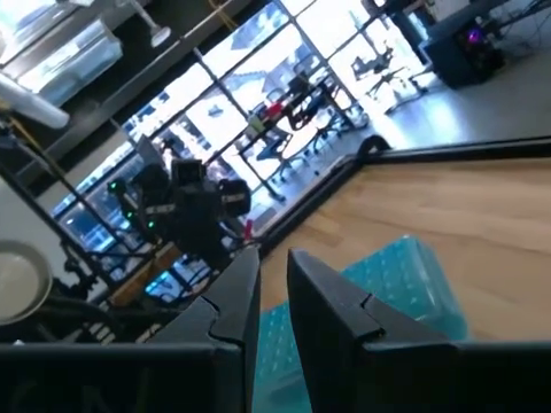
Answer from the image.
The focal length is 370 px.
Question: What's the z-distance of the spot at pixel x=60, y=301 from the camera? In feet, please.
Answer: Approx. 2.0 ft

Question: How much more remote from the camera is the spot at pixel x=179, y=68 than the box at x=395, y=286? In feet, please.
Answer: Approx. 11.2 ft

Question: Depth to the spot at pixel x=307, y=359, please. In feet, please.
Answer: Approx. 0.3 ft

